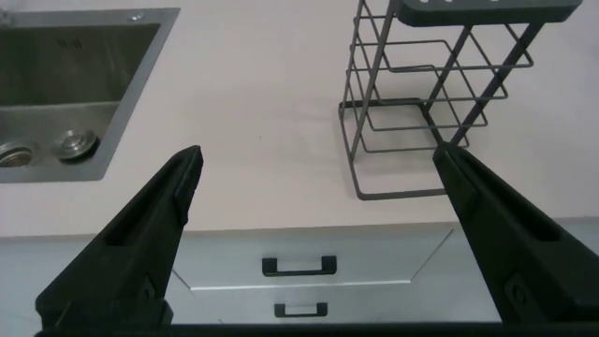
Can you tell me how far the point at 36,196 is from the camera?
1.199ft

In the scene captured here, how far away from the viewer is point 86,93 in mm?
730

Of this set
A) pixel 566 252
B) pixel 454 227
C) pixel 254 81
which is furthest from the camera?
pixel 254 81

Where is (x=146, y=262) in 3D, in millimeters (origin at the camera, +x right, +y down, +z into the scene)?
(-40, 24, 80)

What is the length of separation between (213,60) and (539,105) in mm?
528

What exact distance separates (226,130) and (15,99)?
647mm

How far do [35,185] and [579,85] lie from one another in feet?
2.657

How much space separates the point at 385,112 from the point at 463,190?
355mm

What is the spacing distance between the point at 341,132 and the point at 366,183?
8.9 cm

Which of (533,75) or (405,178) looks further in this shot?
(533,75)

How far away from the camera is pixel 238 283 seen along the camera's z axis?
0.503 metres

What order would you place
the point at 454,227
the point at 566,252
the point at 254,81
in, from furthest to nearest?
the point at 254,81 → the point at 454,227 → the point at 566,252

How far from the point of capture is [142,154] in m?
0.404

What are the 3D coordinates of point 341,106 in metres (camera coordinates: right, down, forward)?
(0.063, -0.095, 0.447)

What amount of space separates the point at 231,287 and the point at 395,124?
37.8cm

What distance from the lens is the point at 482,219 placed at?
0.324ft

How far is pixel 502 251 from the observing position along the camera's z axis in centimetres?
8.9

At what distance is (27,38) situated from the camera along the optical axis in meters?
0.646

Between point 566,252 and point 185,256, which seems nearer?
point 566,252

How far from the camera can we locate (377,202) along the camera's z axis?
0.351 meters

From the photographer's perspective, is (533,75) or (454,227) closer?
(454,227)

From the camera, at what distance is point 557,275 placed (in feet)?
0.230

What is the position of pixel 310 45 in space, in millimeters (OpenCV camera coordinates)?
(22, -231, 560)
